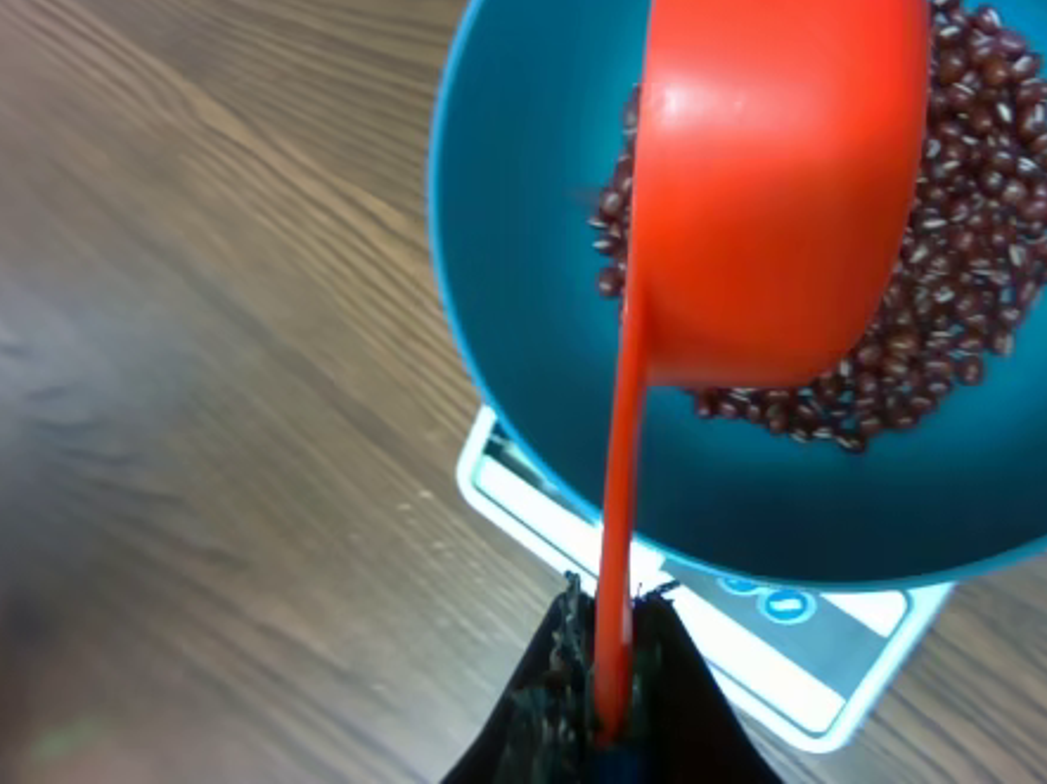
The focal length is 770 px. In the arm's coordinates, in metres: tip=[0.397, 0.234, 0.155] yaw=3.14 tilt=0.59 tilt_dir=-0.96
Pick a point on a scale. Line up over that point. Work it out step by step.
Scale: pixel (808, 650)
Spot straight below the gripper: (740, 545)
Gap right in the image: about 0.001 m
Gap up in the image: about -0.045 m
Image right, in the arm's axes = (cos(yaw), sin(yaw)) = (cos(3.14), sin(3.14)) = (-1.000, 0.002)
Image up, in the arm's axes = (-sin(yaw), cos(yaw)) = (-0.002, -1.000)
Move = gap right * image right + gap up * image up = 0.001 * (-1.000, 0.002) + (-0.045) * (-0.002, -1.000) = (-0.001, 0.045) m
Goal = tip + move = (0.397, 0.234) + (-0.001, 0.045) = (0.396, 0.279) m
Distance to move = sqrt((-0.001)^2 + 0.045^2) = 0.045 m
Already lined up (within 0.02 m)? 0.045 >= 0.02, so no
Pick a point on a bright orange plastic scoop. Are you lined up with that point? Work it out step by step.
Bright orange plastic scoop: pixel (787, 22)
Spot straight below the gripper: (740, 545)
Gap right in the image: about 0.020 m
Gap up in the image: about 0.074 m
Image right, in the arm's axes = (cos(yaw), sin(yaw)) = (cos(3.14), sin(3.14)) = (-1.000, 0.002)
Image up, in the arm's axes = (-sin(yaw), cos(yaw)) = (-0.002, -1.000)
Move = gap right * image right + gap up * image up = 0.020 * (-1.000, 0.002) + 0.074 * (-0.002, -1.000) = (-0.020, -0.074) m
Goal = tip + move = (0.397, 0.234) + (-0.020, -0.074) = (0.377, 0.160) m
Distance to move = sqrt((-0.020)^2 + (-0.074)^2) = 0.077 m
Lined up (within 0.02 m)? 0.077 >= 0.02, so no
